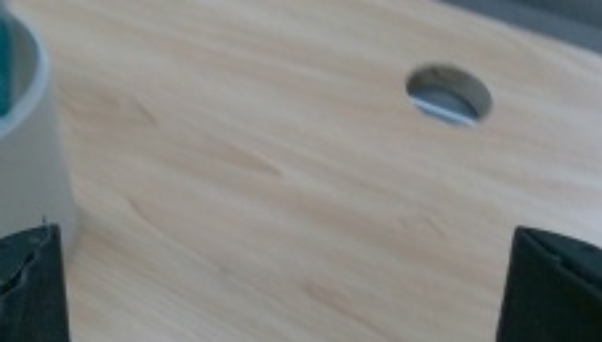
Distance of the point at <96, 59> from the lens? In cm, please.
32.9 cm
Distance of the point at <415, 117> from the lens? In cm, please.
33.9 cm
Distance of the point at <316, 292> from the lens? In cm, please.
25.3 cm
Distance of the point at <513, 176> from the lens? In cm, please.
31.9 cm
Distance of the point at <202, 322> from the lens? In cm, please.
23.5 cm
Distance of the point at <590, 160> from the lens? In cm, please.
33.6 cm
